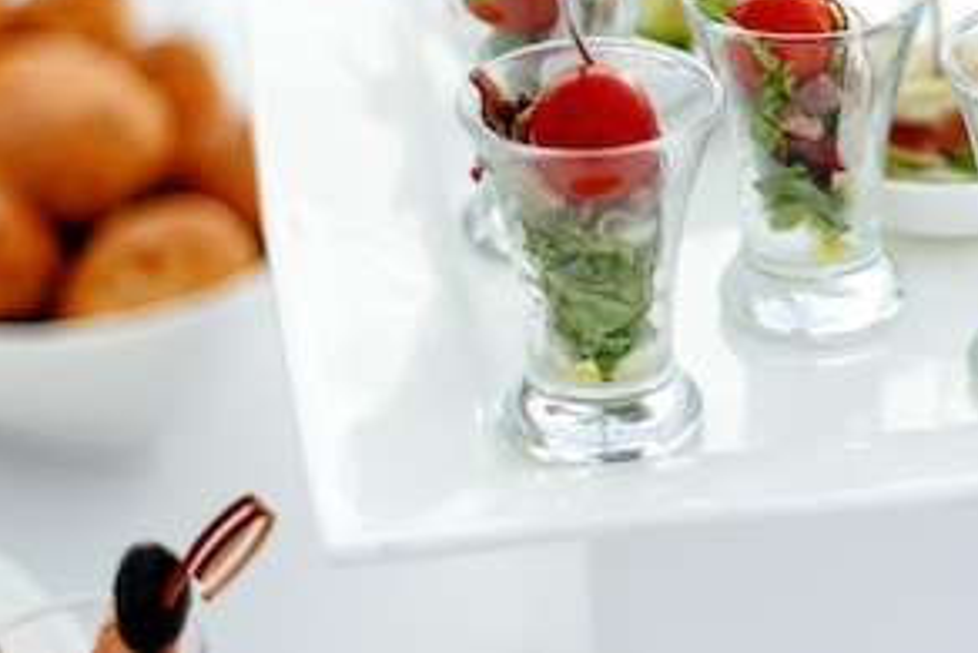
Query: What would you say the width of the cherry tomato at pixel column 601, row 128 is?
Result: 0.027 m
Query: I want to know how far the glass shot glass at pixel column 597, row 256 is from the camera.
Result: 0.857 m
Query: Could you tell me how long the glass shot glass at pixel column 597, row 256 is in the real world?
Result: 0.088 m
